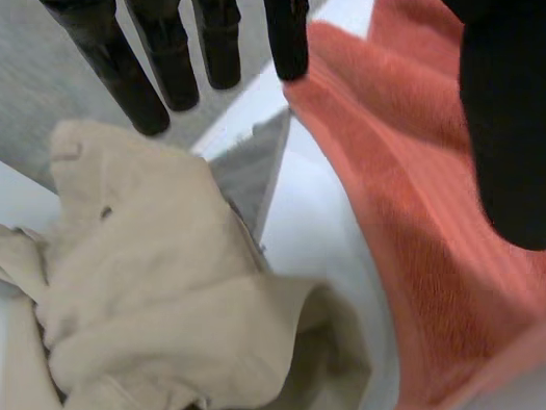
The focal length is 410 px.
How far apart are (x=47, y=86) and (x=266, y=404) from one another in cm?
51.5

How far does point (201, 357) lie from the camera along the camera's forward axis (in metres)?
0.225

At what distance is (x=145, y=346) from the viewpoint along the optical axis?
0.231m

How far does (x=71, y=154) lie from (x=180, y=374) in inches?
11.25

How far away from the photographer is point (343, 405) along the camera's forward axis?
21.4 centimetres

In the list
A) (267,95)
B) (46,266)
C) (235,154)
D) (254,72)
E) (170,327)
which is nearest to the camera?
(170,327)

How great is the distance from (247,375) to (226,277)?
0.191 ft

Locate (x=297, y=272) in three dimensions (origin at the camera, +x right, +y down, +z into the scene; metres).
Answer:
(0.019, 0.050, 0.305)

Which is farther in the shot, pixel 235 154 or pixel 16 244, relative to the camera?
pixel 235 154

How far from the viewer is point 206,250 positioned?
0.256 meters

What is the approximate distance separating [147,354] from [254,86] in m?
0.463

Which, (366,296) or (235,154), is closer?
(366,296)

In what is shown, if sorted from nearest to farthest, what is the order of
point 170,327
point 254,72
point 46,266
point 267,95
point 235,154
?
point 170,327 < point 46,266 < point 235,154 < point 267,95 < point 254,72

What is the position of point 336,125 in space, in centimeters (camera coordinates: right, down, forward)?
(5.6, -7.0, 36.0)

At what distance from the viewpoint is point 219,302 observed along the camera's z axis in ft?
0.781

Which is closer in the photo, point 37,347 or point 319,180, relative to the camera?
point 37,347

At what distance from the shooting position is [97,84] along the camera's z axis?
571mm

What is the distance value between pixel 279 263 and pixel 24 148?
0.446m

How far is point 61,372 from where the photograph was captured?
24.2cm

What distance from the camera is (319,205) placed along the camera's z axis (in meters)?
0.329

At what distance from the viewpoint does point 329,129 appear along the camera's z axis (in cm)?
36.7

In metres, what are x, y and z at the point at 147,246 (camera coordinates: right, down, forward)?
(-0.080, 0.026, 0.266)

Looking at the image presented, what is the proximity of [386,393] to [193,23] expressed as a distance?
1.742ft
